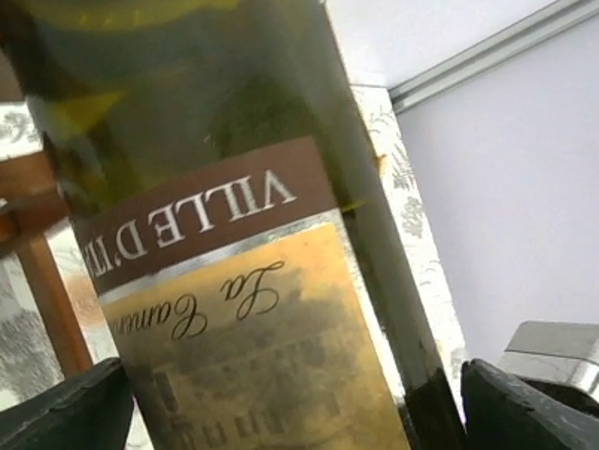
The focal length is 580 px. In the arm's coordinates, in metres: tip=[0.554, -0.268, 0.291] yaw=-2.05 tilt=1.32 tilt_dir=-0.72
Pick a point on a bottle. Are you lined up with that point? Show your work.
Bottle: at (252, 367)
Where the gripper would land if lowered straight down: (291, 372)
Error right in the image ≈ -0.032 m
Error up in the image ≈ -0.008 m
Image right, in the arm's axes = (cos(yaw), sin(yaw)) = (cos(-2.05), sin(-2.05)) = (-0.461, -0.887)
Image up, in the arm's axes = (-sin(yaw), cos(yaw)) = (0.887, -0.461)
Move = error right × image right + error up × image up = -0.032 × (-0.461, -0.887) + (-0.008) × (0.887, -0.461) = (0.008, 0.032) m
New position = tip + move = (0.554, -0.268) + (0.008, 0.032) = (0.562, -0.236) m
Length of the move = √(0.008² + 0.032²) = 0.033 m
Lined up (within 0.02 m)? 0.033 ≥ 0.02, so no
